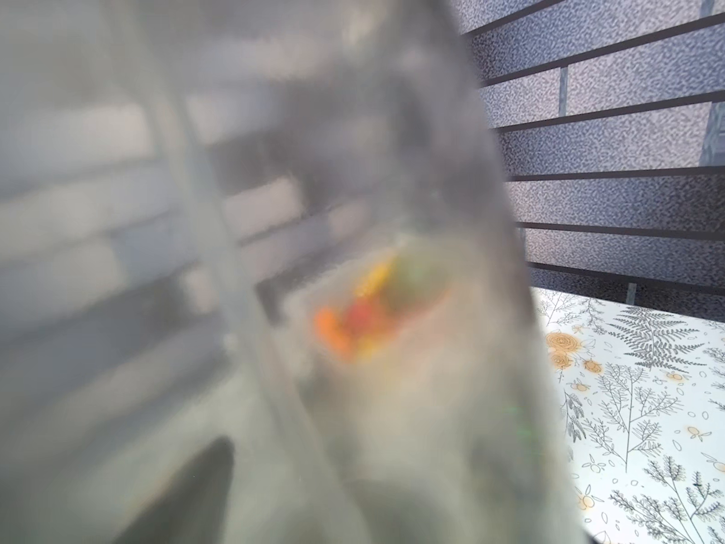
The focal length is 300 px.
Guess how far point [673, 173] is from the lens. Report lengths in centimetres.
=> About 48.2 centimetres.
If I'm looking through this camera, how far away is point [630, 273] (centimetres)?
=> About 56.9 centimetres.
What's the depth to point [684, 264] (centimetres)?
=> About 51.6 centimetres.
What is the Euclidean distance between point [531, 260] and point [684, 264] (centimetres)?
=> About 22.2 centimetres.
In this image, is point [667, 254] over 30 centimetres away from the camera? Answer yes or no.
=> Yes.
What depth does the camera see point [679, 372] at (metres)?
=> About 0.398 metres.
